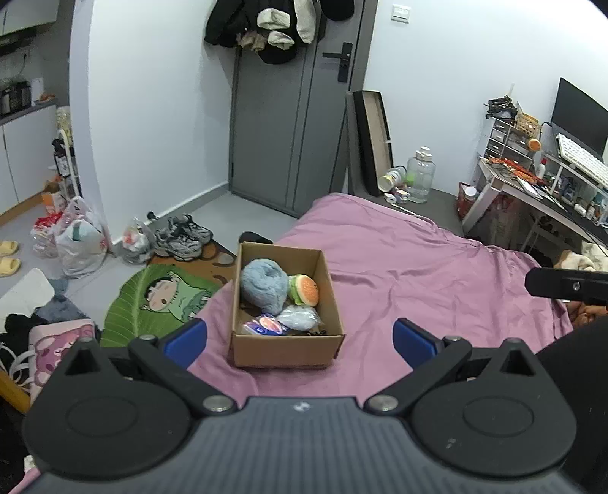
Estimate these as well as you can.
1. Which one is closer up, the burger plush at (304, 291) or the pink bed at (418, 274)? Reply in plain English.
Comparing how far the burger plush at (304, 291) and the pink bed are from the camera, the nearer is the burger plush.
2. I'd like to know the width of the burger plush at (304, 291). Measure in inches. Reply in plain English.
Measured across, the burger plush at (304, 291) comes to 2.2 in.
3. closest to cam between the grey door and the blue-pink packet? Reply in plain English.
Of the grey door and the blue-pink packet, the shallower in depth is the blue-pink packet.
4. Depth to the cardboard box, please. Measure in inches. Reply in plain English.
Looking through the camera, the cardboard box is about 15.3 in away.
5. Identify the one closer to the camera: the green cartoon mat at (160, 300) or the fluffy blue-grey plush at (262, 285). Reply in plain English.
Looking at the green cartoon mat and the fluffy blue-grey plush at (262, 285), what sits nearer the lens is the fluffy blue-grey plush.
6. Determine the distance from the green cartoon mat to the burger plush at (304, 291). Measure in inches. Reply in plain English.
Measured in 3D, the distance from the green cartoon mat to the burger plush at (304, 291) is 32.7 in.
